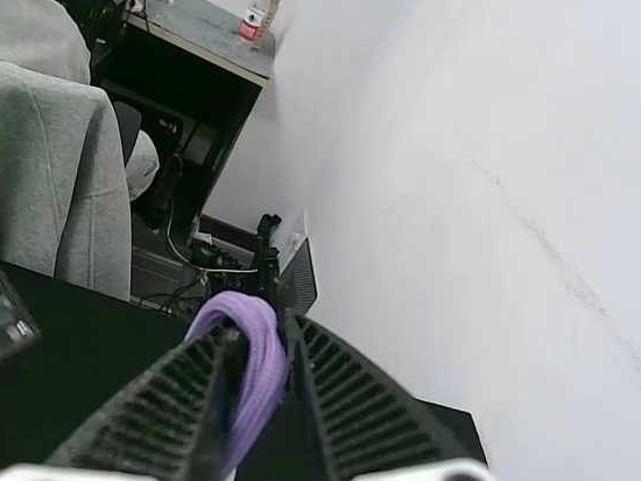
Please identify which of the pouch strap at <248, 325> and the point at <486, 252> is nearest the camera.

The pouch strap at <248, 325>.

